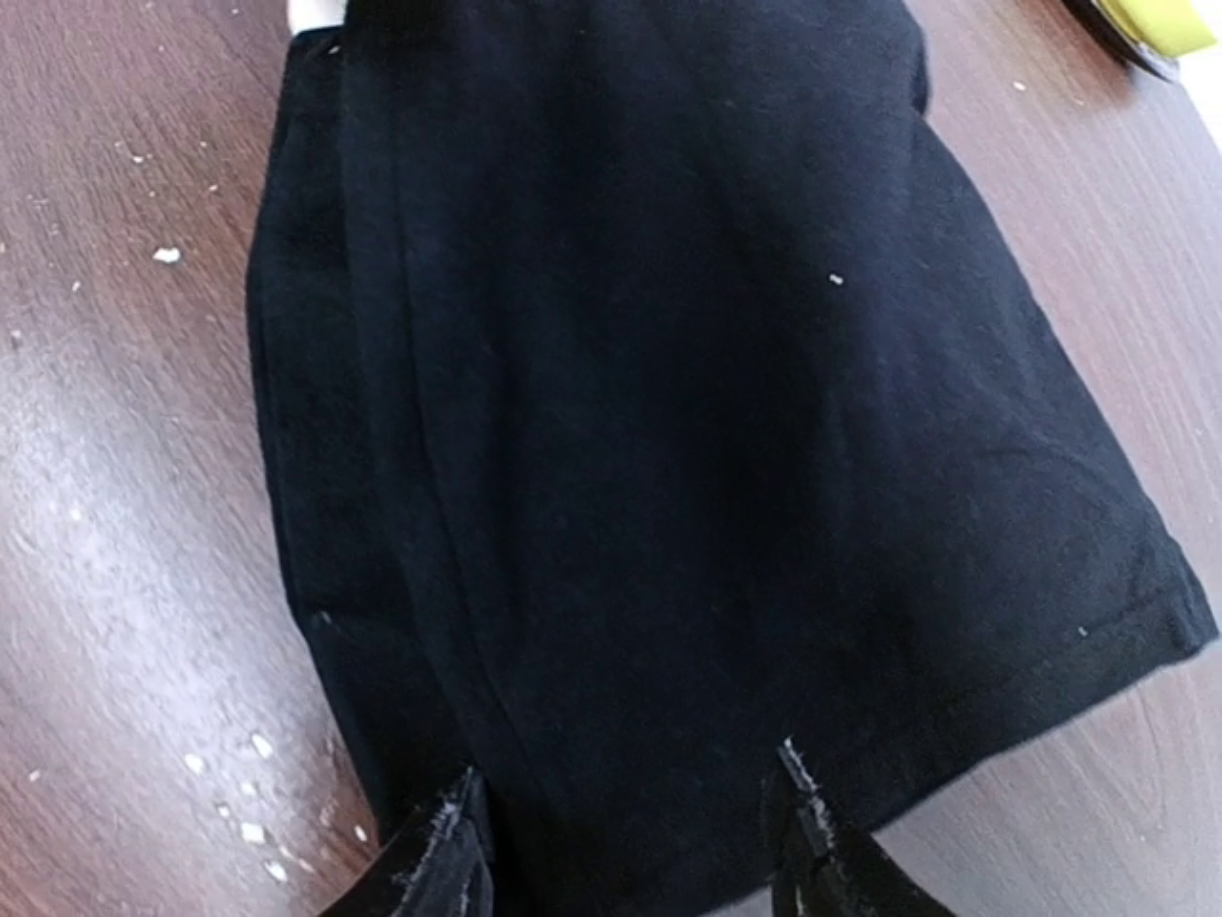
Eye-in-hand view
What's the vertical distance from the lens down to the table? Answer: It's 10.8cm up.
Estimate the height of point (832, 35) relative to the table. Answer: It's 2.4cm up.
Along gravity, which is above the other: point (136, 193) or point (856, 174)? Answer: It's point (856, 174).
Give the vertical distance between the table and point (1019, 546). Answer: Its height is 1.7cm.
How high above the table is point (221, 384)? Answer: It's 0.0cm up.
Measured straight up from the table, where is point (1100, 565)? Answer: Its height is 2.6cm.
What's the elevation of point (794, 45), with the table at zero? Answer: Its height is 2.3cm.
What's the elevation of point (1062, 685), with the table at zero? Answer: It's 2.3cm up.
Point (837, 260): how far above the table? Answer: Its height is 1.9cm.
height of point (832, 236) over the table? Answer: Its height is 2.0cm.
